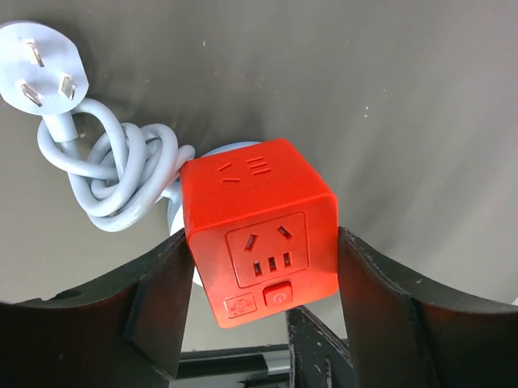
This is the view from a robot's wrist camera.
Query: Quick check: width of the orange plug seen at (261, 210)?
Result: Side to side, the width of the orange plug seen at (261, 210) is about 0.059 meters.
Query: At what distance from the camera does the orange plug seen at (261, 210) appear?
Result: The camera is separated from the orange plug seen at (261, 210) by 0.118 meters.
